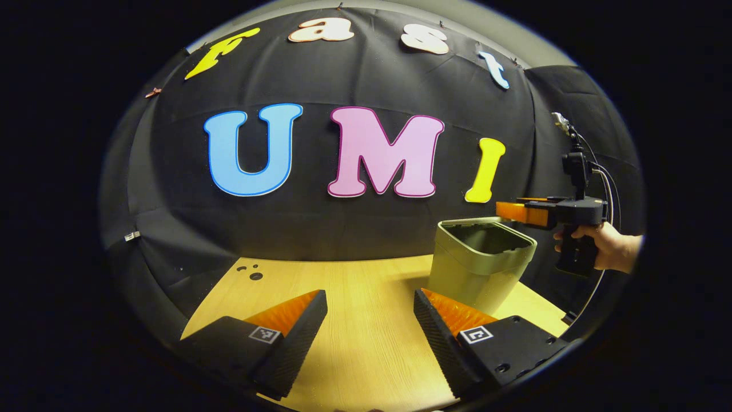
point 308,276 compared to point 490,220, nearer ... Point 490,220
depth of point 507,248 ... 38 cm
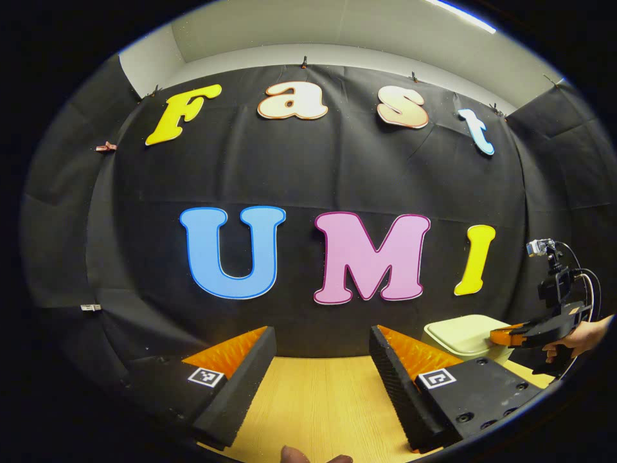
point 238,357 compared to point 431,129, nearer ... Point 238,357
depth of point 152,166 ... 57 cm
